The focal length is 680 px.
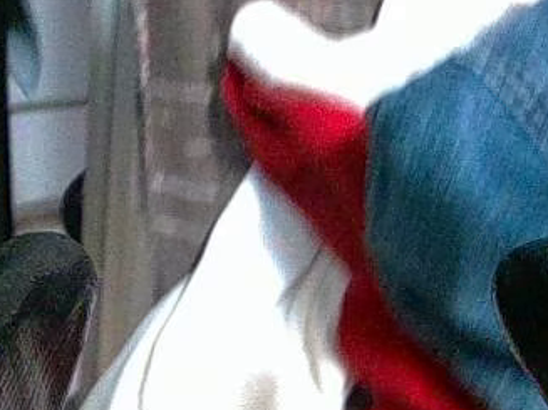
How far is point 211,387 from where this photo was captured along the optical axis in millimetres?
213

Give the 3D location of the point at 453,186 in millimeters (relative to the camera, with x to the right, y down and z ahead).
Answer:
(40, -4, 155)

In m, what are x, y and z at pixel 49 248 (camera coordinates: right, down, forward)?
(-0.030, 0.006, 0.090)

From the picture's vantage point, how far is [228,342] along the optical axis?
21.8 cm

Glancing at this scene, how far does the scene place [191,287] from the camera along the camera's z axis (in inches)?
8.75

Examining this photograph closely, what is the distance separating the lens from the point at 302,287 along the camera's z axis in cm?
22.1

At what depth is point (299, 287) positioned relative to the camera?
0.221 meters

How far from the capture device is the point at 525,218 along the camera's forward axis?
15.4 cm

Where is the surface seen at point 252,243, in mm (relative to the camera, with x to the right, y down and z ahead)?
(-7, 13, 223)

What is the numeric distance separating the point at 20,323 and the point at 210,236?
0.524 ft

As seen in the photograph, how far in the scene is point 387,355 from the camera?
182 millimetres

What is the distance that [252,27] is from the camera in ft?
0.697

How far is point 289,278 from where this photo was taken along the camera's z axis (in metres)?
0.222

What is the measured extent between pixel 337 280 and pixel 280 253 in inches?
0.91

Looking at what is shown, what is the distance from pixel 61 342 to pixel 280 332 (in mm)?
133
